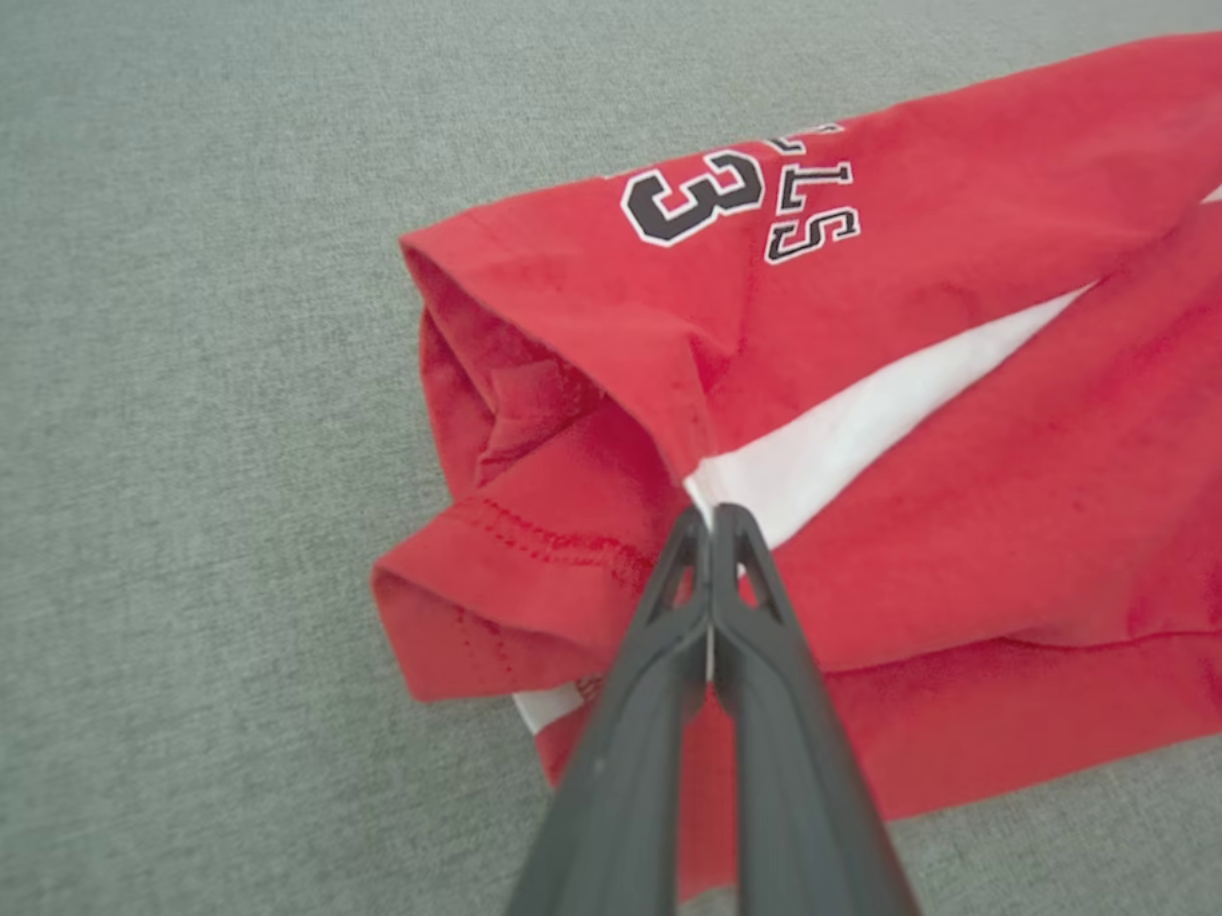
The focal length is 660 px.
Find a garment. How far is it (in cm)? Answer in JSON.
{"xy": [1087, 330], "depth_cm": 15.3}
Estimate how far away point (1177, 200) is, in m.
0.159
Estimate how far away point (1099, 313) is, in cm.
15.5
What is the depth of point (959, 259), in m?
0.143
